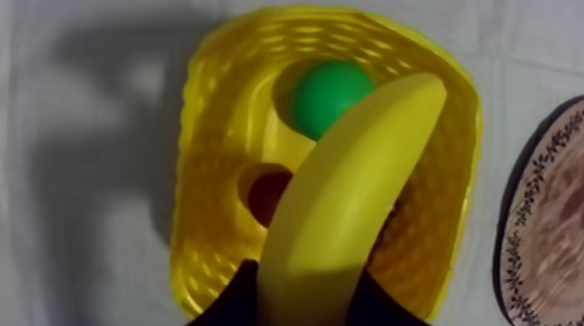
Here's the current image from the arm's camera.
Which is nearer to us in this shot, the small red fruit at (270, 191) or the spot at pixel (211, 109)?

spot at pixel (211, 109)

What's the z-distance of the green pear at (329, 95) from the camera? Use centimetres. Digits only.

25.1

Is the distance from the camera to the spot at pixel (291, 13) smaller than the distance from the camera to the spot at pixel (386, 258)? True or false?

True.

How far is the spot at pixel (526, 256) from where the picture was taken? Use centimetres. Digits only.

31.5

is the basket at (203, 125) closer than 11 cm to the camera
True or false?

False.

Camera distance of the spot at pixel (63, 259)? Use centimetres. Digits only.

32.7

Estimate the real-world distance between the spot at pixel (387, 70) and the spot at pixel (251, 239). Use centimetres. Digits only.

17.7

